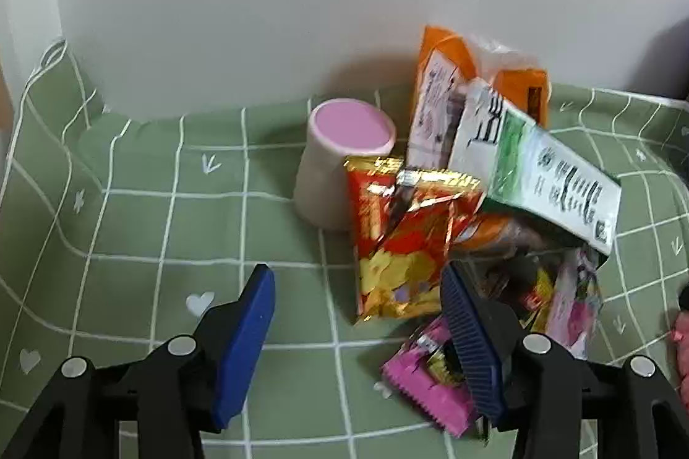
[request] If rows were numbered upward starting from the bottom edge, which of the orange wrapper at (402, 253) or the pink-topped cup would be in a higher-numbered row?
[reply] The pink-topped cup.
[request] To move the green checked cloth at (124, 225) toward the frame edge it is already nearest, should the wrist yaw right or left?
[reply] Right.
